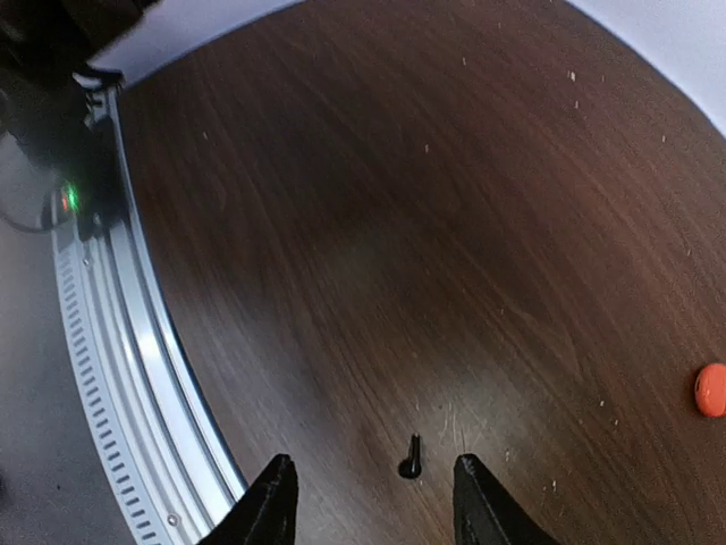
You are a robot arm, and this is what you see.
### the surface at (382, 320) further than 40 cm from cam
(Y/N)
N.

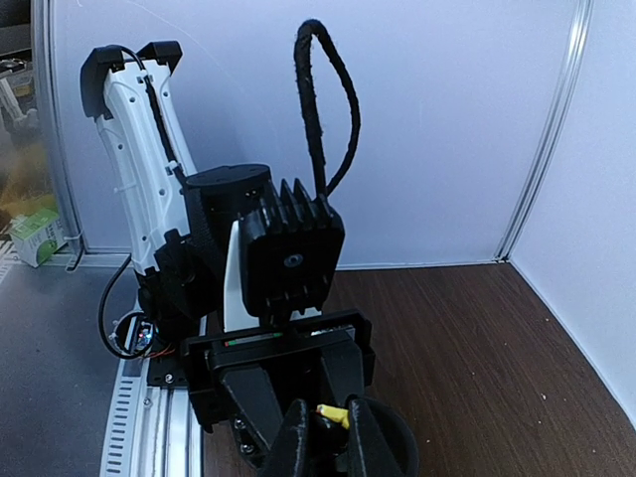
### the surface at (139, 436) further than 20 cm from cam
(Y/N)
Y.

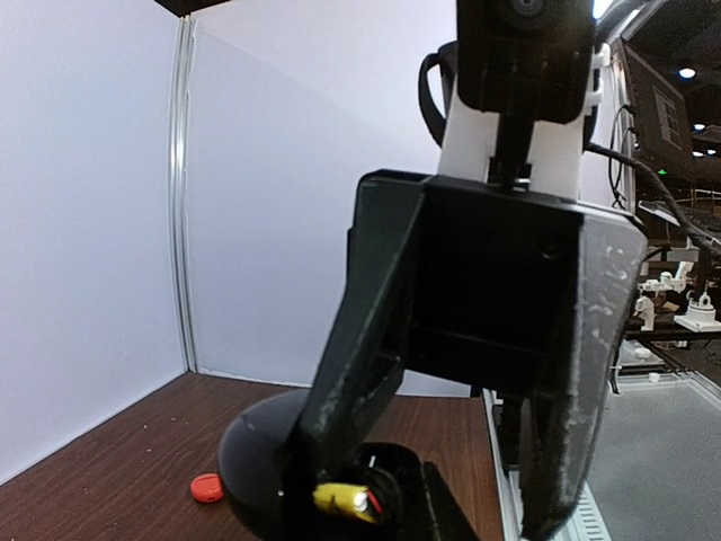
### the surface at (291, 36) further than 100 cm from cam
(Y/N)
N.

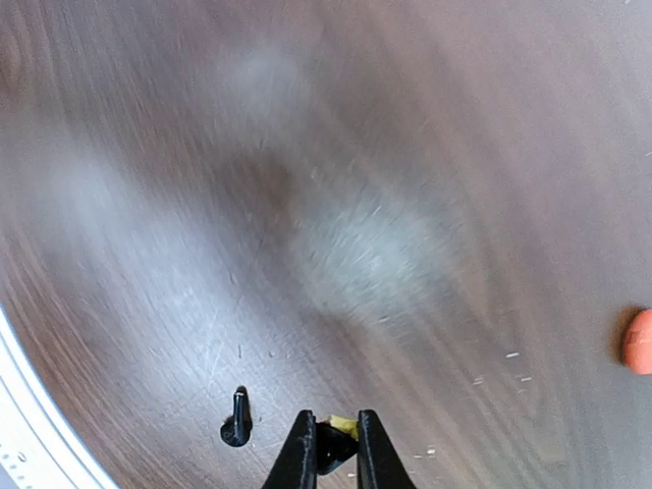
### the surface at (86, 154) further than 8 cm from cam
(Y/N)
Y.

